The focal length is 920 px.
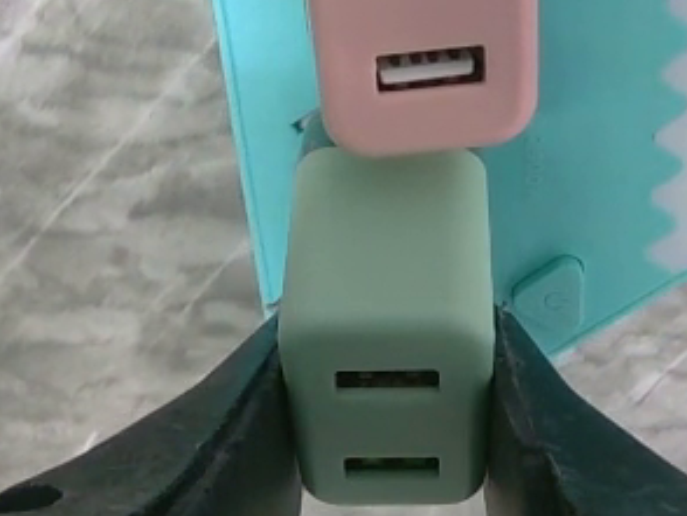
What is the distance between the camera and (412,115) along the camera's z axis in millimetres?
105

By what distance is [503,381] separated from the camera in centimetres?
11.2

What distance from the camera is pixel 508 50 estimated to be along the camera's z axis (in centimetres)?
10.2

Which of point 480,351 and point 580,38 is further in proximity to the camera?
point 580,38

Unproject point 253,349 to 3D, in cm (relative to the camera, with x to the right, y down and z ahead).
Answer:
(-1.2, 1.2, 12.7)

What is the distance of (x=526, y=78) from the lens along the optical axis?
104mm

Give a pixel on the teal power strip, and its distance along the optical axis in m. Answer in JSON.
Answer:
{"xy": [611, 50], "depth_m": 0.141}

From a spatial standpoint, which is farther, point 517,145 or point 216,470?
point 517,145

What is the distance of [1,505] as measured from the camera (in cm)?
8.0

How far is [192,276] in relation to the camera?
0.683ft

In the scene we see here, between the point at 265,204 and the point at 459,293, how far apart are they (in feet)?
0.22

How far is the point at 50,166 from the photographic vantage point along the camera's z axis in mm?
190

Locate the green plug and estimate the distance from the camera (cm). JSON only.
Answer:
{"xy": [386, 328], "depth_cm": 10.8}

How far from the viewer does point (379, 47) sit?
0.10 metres

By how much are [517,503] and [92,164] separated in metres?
0.12

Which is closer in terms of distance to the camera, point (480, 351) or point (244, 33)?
point (480, 351)

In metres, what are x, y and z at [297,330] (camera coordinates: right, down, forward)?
(-0.005, 0.008, 0.109)

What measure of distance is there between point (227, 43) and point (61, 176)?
2.29 inches

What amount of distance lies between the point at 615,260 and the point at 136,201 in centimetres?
9.9
